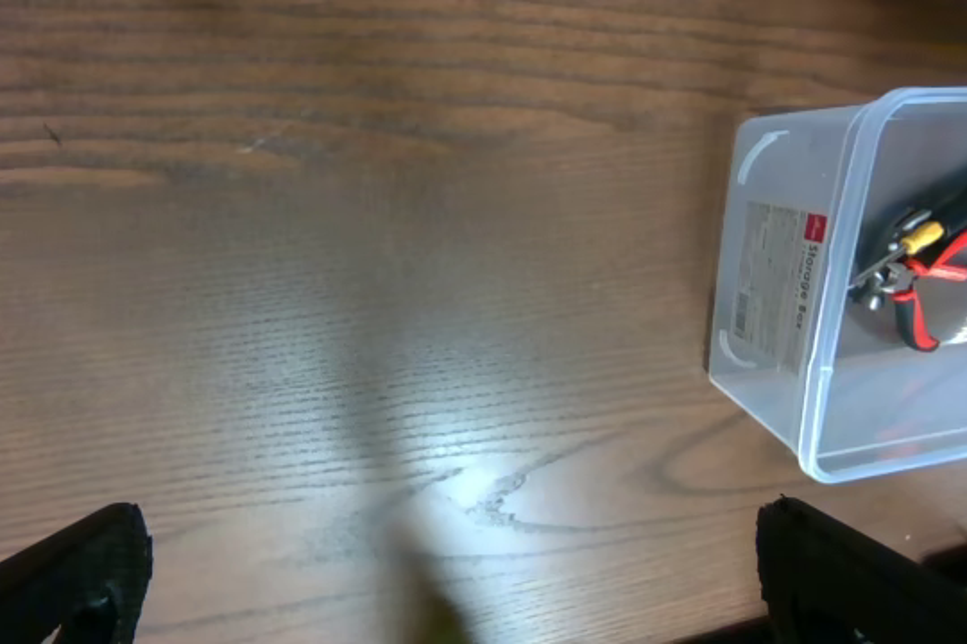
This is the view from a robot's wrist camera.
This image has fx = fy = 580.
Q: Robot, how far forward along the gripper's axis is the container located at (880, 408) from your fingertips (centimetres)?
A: 28.1 centimetres more.
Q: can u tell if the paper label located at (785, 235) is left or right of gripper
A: Going by the photo, right.
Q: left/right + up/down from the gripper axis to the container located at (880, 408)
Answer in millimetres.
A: Move 294 millimetres right and 169 millimetres down.
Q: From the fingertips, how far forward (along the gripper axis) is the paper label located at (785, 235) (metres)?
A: 0.206 metres along the approach axis.
